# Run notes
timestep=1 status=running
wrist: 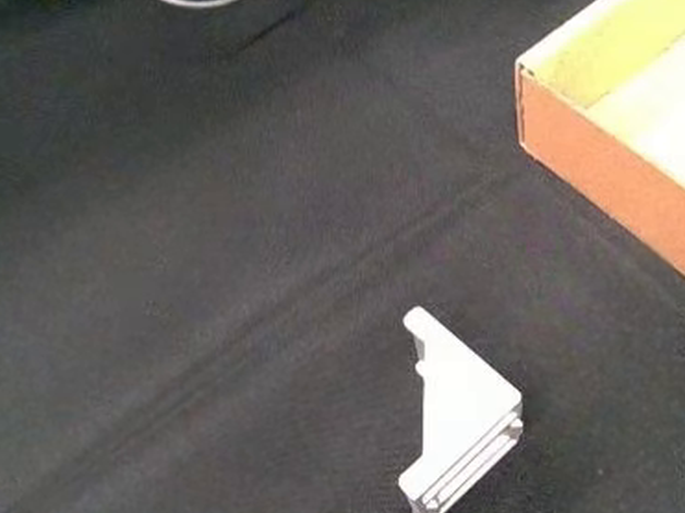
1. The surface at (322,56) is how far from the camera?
0.320 m.
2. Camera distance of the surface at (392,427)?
0.224 m.
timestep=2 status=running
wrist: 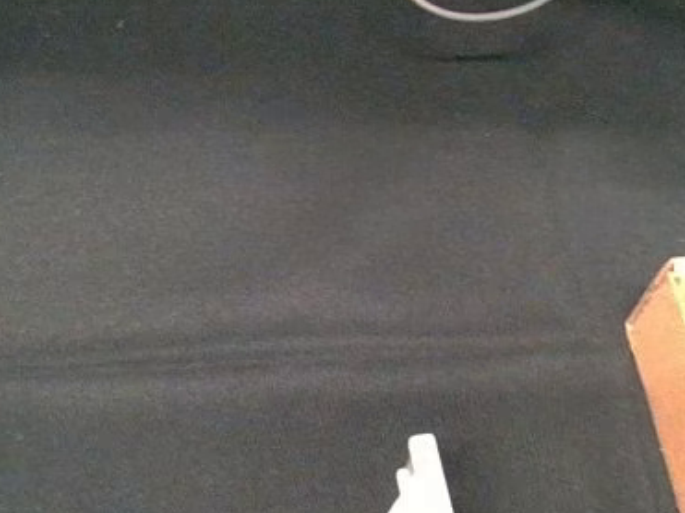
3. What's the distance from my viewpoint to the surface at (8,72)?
0.308 m.
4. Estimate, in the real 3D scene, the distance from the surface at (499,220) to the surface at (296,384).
0.098 m.
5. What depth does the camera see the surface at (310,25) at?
0.326 m.
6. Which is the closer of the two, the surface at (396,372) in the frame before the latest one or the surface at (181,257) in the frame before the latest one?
The surface at (396,372) in the frame before the latest one.
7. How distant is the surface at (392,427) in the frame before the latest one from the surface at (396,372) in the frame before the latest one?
0.019 m.
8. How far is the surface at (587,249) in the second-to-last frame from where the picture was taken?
0.243 m.
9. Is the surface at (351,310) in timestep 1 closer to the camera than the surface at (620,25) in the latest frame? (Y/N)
Y.
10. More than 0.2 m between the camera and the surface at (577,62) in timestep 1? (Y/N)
Y.
